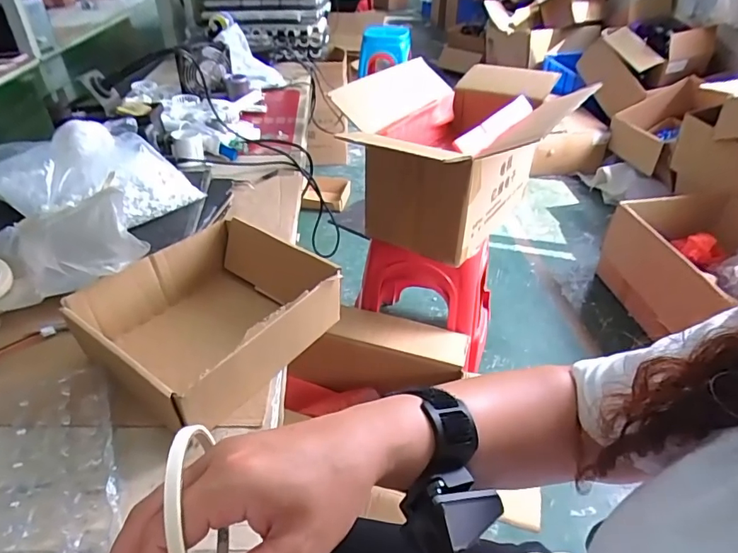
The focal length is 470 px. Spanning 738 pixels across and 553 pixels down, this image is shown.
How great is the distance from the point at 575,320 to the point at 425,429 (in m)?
1.494

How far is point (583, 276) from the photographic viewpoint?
175.6 cm

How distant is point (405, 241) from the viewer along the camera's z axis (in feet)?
3.406

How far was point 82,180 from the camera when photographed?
56.8cm

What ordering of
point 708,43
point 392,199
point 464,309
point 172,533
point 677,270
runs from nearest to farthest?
point 172,533
point 392,199
point 464,309
point 677,270
point 708,43

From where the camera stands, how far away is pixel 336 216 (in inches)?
82.50

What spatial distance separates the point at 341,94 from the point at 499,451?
0.821 metres

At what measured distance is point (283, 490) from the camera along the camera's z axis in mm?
210

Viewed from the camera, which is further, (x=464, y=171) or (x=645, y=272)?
(x=645, y=272)

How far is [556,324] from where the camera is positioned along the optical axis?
159.9 cm

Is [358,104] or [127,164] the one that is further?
[358,104]

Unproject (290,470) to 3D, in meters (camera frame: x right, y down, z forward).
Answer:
(-0.036, 0.089, 0.214)

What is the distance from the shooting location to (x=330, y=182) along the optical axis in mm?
2251

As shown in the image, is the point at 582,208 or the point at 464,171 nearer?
the point at 464,171

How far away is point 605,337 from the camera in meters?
1.460

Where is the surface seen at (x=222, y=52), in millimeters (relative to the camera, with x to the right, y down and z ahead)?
(-338, -514, 1075)

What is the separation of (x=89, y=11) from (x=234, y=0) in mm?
1114

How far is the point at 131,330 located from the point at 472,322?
90.4 centimetres

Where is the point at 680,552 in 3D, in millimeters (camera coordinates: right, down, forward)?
(128, 114, 203)

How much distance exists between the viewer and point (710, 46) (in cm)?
215.4

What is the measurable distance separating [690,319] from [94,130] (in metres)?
1.649

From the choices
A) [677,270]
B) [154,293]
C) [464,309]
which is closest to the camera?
[154,293]

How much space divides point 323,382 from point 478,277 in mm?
475
